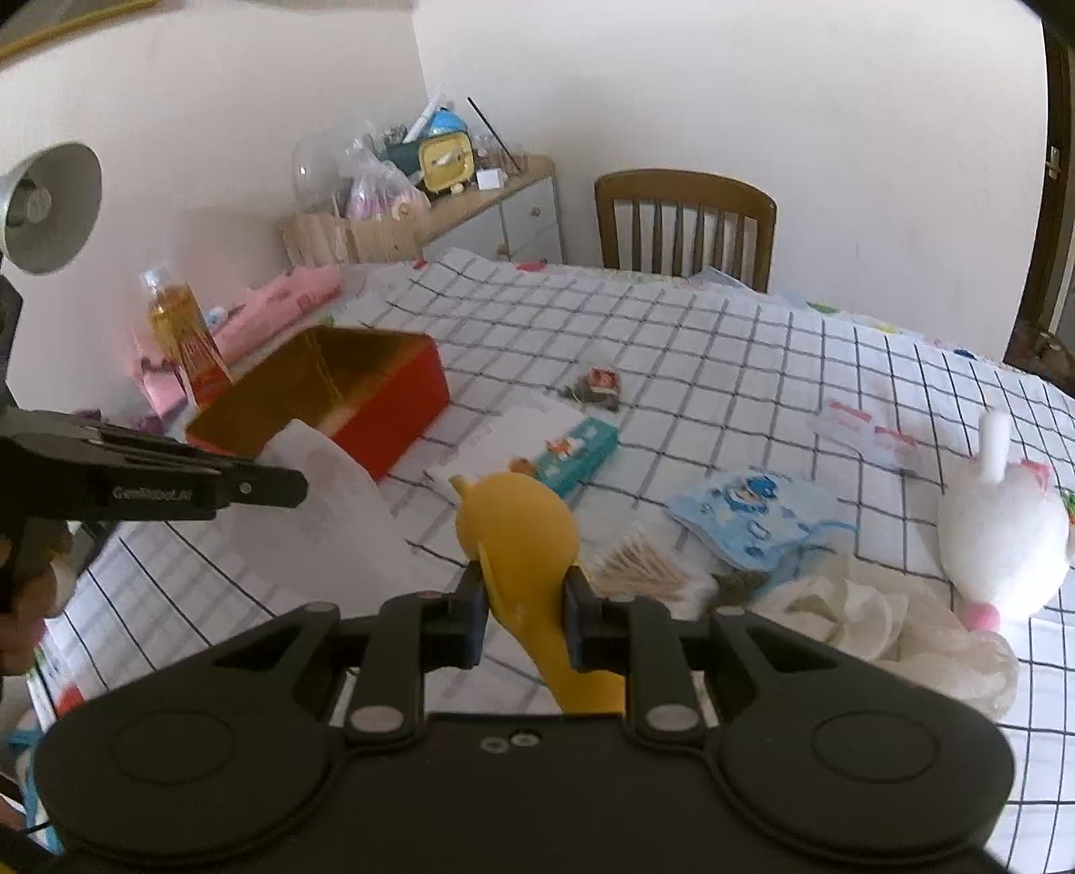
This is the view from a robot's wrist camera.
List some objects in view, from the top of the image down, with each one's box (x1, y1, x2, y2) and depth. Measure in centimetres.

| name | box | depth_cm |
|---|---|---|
| wooden chair | [595, 169, 777, 292] | 92.5 |
| orange bottle | [140, 267, 230, 407] | 46.8 |
| red box | [187, 327, 449, 479] | 46.9 |
| teal box | [534, 418, 618, 498] | 33.3 |
| blue baby bib | [666, 469, 853, 572] | 28.7 |
| crumpled beige plastic bag | [750, 555, 1018, 721] | 20.9 |

